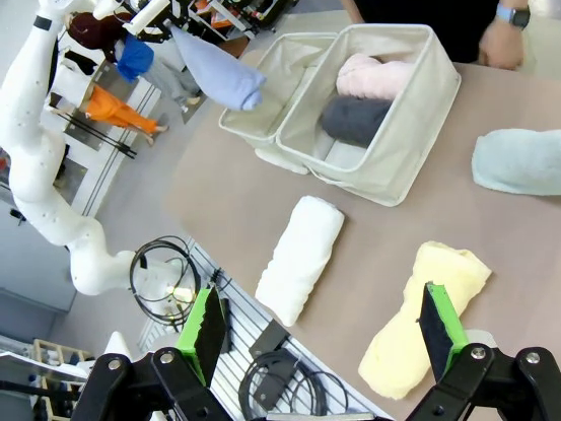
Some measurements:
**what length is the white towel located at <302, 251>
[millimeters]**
211

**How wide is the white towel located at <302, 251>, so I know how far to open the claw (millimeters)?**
92

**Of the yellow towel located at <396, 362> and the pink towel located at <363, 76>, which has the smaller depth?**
yellow towel

